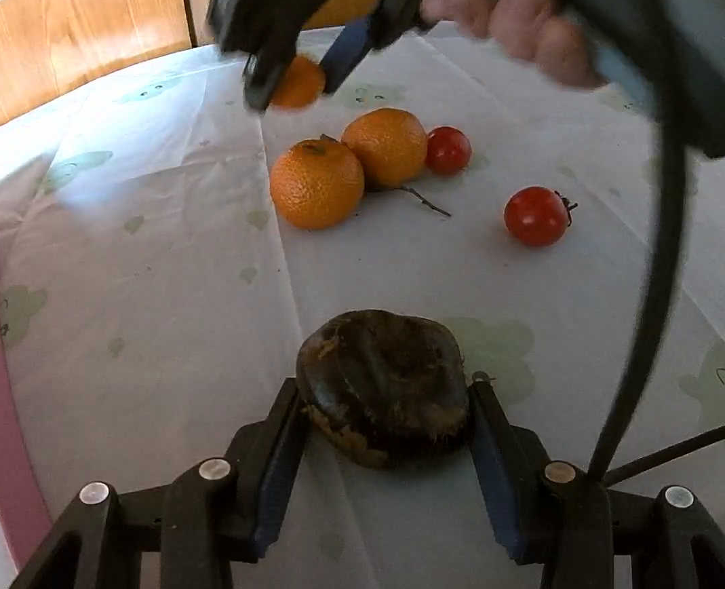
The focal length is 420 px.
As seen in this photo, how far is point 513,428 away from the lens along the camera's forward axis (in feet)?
0.299

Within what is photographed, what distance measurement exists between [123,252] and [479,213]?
6.50 inches

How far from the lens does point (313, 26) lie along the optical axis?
1.267 ft

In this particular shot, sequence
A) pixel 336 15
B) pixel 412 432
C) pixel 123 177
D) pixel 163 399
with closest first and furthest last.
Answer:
pixel 412 432
pixel 163 399
pixel 123 177
pixel 336 15

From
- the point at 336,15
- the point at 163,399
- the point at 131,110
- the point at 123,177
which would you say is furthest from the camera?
the point at 336,15

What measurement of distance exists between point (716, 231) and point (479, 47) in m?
0.283

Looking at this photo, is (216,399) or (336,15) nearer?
(216,399)

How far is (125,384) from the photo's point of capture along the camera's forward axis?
0.413 ft

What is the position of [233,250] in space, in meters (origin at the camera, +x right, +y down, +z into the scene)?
(-0.054, -0.018, 0.168)

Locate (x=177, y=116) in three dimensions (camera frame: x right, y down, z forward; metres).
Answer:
(-0.131, -0.122, 0.251)

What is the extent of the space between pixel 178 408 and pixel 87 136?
9.59 inches

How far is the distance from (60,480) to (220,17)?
163mm

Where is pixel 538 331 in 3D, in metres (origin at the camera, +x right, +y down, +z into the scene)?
(0.064, 0.014, 0.141)

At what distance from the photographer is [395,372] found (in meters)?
0.102

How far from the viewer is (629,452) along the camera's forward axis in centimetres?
10.8

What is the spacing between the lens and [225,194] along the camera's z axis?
19.2 cm

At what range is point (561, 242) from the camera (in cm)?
17.2

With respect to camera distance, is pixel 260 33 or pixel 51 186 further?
pixel 51 186

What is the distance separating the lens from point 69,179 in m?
0.209

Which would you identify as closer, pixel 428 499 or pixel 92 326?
pixel 428 499

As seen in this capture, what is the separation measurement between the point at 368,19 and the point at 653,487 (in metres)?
0.224

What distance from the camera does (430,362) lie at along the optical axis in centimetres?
10.6
